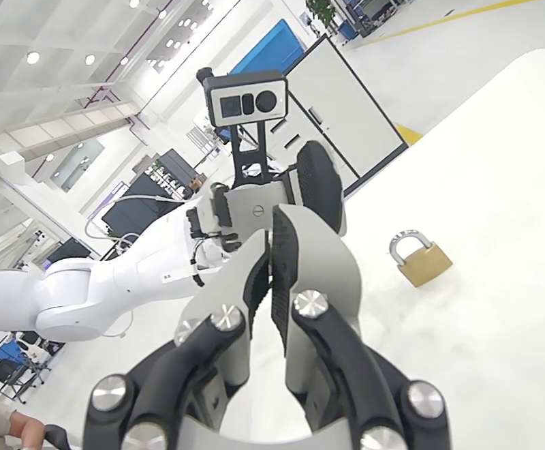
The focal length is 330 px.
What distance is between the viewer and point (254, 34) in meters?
6.055

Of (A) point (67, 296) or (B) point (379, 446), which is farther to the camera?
(A) point (67, 296)

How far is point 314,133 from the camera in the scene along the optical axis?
2.166 metres

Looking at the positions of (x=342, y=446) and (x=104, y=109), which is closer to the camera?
(x=342, y=446)

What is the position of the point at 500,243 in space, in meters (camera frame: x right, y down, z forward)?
(0.212, 0.015, 0.303)

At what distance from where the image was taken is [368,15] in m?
5.708

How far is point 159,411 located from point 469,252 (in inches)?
13.10

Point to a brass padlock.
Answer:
(419, 259)

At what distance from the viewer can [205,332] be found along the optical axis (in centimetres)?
9.1

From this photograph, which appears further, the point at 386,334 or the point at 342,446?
the point at 386,334

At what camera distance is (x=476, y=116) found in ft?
1.555

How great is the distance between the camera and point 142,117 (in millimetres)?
6428

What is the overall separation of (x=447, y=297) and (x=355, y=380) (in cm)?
27.0

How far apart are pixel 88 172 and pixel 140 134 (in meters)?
1.297

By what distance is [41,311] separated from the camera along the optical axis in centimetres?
43.4

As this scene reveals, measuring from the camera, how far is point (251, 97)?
26.4 centimetres

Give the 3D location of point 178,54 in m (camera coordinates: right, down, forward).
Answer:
(-1.784, -3.389, 6.110)

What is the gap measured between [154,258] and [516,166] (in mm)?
434
